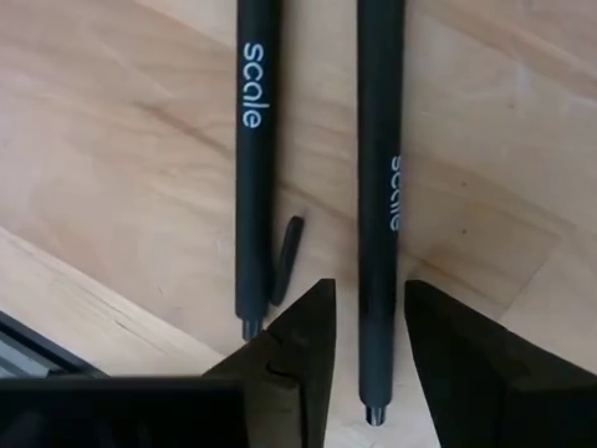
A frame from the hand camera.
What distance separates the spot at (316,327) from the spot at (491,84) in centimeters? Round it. 6 centimetres
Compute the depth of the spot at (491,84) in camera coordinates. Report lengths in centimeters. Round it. 7 centimetres
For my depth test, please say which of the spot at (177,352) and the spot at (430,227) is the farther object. the spot at (177,352)
